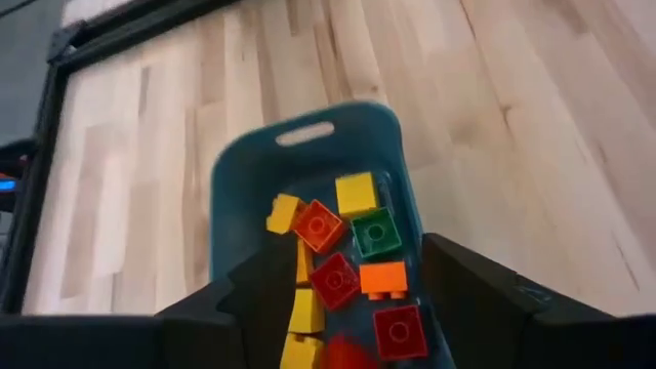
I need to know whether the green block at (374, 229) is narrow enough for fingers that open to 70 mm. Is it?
yes

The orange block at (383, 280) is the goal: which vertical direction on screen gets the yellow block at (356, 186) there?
down

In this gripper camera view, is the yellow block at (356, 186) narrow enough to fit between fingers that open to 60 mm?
yes

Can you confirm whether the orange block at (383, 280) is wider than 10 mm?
yes

